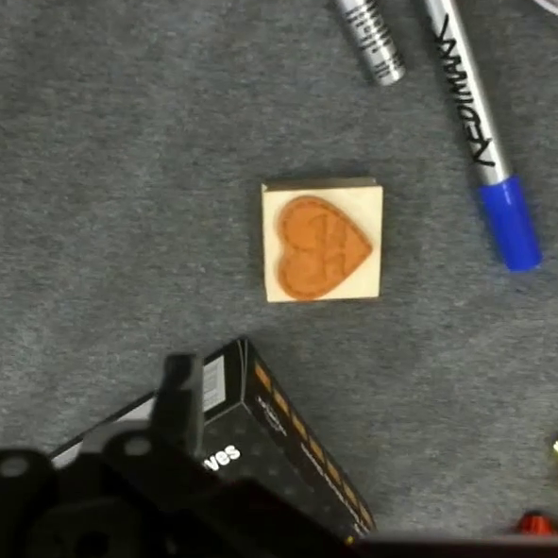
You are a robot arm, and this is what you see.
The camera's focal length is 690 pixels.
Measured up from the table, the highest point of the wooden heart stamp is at 20 mm.
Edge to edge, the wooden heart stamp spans 42 mm.
